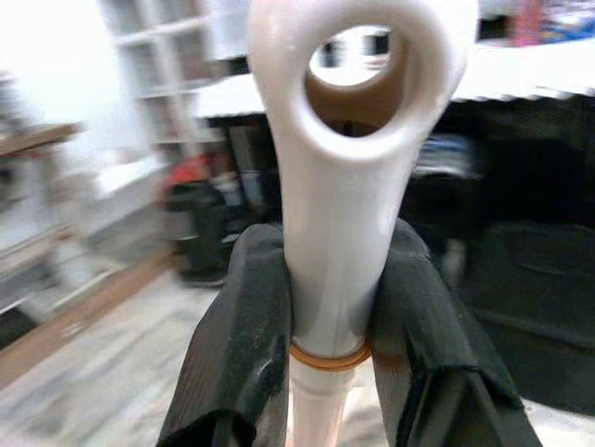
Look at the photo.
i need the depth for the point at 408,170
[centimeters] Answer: 6.5
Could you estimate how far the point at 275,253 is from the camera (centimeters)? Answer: 7.8
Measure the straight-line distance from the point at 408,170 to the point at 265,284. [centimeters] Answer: 3.2
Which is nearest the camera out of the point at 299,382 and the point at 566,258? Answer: point at 299,382
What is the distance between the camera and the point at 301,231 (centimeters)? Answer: 7.0
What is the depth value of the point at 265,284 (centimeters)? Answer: 6.8
